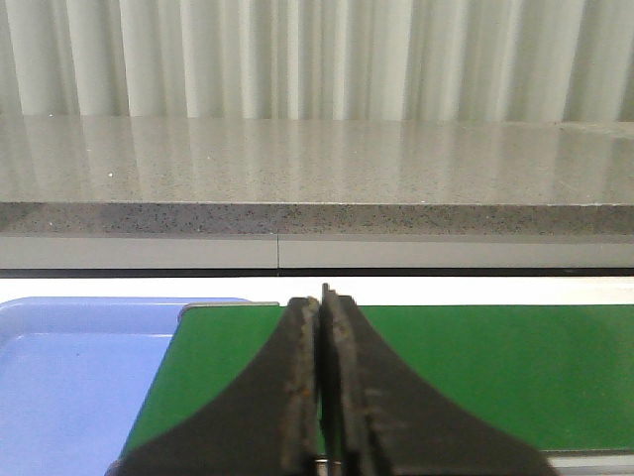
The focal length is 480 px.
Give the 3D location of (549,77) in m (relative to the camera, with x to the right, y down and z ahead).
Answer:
(0.497, -0.296, 1.052)

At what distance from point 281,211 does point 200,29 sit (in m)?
0.651

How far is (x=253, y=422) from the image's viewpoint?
63 millimetres

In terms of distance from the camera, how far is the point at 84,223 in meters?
0.562

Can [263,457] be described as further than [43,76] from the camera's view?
No

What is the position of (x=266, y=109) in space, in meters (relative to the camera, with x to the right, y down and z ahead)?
(-0.116, -0.242, 1.107)

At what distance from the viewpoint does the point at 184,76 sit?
3.513ft

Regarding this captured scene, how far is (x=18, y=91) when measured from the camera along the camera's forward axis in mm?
1077

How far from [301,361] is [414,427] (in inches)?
1.08

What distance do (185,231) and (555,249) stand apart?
1.447ft

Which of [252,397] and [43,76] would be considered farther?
[43,76]

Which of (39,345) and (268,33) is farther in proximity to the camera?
(268,33)

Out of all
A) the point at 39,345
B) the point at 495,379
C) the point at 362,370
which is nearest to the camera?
the point at 362,370

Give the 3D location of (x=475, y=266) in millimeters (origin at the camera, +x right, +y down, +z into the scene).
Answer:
(194, 62, 598)

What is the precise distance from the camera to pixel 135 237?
0.572m

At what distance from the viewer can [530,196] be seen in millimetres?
587

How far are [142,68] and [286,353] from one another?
43.70 inches

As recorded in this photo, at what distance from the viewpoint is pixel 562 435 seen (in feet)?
0.873

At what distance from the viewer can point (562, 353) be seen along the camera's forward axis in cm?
33.7

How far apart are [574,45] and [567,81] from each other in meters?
0.074

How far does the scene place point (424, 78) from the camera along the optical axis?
1.075 meters

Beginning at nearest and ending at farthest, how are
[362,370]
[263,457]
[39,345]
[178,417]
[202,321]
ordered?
[263,457] → [362,370] → [178,417] → [202,321] → [39,345]

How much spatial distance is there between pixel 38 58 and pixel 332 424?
3.962ft
